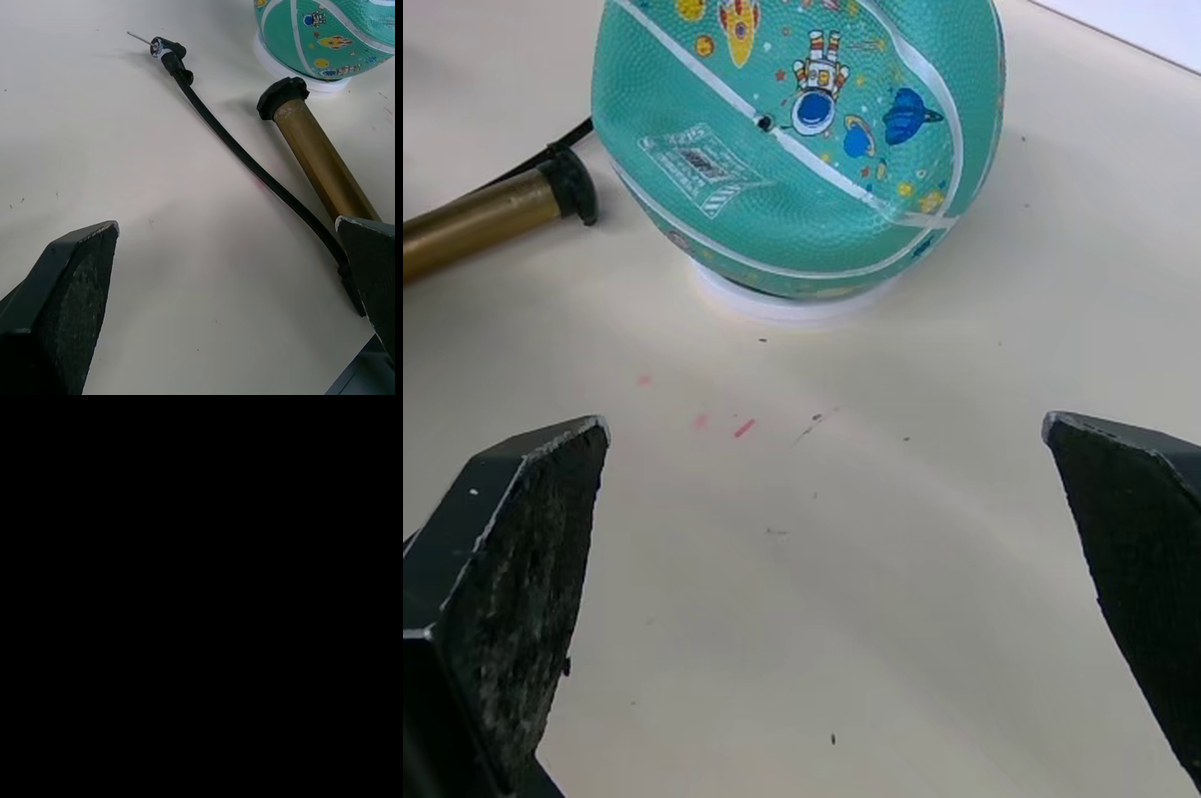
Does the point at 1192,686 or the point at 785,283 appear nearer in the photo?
the point at 1192,686

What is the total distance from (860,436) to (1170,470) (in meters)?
0.202

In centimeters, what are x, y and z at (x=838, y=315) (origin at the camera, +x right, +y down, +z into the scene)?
(1.7, -4.1, 31.3)

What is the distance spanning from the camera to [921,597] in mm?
231

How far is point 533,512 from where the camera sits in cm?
7.1

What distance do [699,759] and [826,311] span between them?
0.194 meters

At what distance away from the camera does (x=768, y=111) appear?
271 mm

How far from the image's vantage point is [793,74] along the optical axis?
10.50 inches

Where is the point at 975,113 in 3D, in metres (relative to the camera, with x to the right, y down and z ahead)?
(0.062, -0.103, 0.233)

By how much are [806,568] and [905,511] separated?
45 mm

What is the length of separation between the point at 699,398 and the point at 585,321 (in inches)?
3.00

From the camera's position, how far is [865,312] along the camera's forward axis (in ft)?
1.039

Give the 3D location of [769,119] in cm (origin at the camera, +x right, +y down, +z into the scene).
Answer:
(-1.4, -11.8, 26.9)

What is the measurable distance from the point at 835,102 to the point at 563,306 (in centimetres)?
16.3

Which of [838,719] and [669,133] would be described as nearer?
[838,719]

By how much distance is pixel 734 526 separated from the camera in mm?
250

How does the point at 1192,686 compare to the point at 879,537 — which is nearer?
the point at 1192,686

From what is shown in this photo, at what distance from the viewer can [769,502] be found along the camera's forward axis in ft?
0.840

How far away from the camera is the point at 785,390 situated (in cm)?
29.0

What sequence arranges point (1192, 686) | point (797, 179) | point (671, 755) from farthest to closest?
1. point (797, 179)
2. point (671, 755)
3. point (1192, 686)

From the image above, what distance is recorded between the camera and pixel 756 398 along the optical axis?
0.942 ft

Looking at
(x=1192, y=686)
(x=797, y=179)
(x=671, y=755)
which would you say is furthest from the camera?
(x=797, y=179)

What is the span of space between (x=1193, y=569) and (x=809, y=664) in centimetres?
17.1
